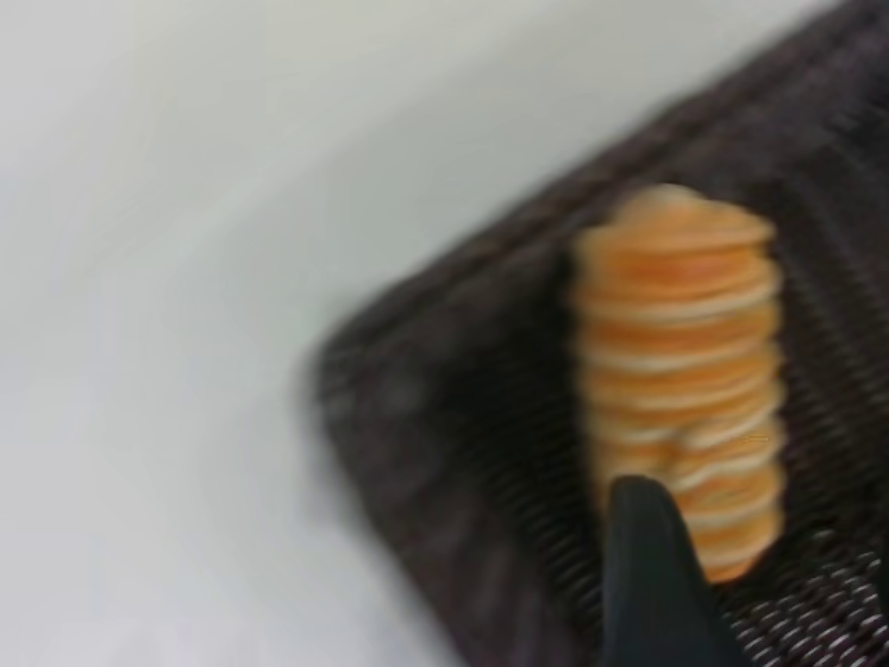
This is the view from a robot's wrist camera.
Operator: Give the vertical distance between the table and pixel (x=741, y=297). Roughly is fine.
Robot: It's 5 cm up.
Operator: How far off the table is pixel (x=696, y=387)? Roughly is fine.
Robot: It's 5 cm up.
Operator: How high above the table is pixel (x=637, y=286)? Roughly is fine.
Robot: Its height is 5 cm.
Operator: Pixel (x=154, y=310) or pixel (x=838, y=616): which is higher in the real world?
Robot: Pixel (x=838, y=616) is higher.
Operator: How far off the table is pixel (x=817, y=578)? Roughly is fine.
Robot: It's 2 cm up.
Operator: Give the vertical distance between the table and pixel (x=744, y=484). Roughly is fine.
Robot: It's 5 cm up.
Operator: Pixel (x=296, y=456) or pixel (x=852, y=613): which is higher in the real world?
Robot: It's pixel (x=852, y=613).
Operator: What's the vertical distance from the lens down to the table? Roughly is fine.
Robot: It's 35 cm up.
